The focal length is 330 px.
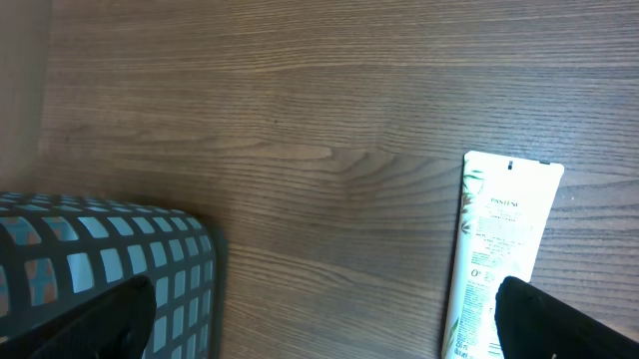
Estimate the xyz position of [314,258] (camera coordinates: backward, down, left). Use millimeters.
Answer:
(-349, 84, 7)

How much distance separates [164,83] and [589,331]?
46.7 cm

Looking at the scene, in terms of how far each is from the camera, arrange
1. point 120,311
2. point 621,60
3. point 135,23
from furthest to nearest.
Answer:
point 135,23, point 621,60, point 120,311

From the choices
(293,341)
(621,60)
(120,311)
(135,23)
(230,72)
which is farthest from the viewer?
(135,23)

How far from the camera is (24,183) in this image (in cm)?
50.6

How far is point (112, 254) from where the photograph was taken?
0.223 m

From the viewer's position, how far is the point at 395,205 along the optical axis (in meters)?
0.323

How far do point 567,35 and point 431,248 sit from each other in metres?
0.223

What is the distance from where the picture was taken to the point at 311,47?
14.00 inches

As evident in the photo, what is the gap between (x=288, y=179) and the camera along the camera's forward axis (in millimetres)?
361

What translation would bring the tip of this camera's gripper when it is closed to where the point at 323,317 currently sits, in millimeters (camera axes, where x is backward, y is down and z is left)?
(-250, 113, -4)

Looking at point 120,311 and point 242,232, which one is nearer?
point 120,311

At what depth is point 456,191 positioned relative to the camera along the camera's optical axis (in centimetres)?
30.6

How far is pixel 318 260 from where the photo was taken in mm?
348

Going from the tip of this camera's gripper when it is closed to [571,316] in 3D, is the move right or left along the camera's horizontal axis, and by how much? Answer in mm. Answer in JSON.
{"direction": "right", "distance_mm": 54}

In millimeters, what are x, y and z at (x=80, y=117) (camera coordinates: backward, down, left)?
(-469, -93, 351)

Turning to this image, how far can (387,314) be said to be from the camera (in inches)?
12.74

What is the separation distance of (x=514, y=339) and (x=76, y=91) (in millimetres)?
592

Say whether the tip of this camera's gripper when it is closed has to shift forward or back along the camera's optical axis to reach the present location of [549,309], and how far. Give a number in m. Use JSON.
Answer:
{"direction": "back", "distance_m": 0.023}

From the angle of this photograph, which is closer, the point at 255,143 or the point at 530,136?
the point at 530,136

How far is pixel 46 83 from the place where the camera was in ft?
1.622

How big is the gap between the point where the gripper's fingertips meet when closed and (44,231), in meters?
0.190

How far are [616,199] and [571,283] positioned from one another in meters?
0.079

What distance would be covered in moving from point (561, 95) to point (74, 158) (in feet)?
1.986

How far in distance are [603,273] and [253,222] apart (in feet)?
1.093

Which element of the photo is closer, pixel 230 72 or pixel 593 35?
pixel 593 35

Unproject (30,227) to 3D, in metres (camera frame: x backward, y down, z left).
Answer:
(-0.186, 0.028, 0.169)
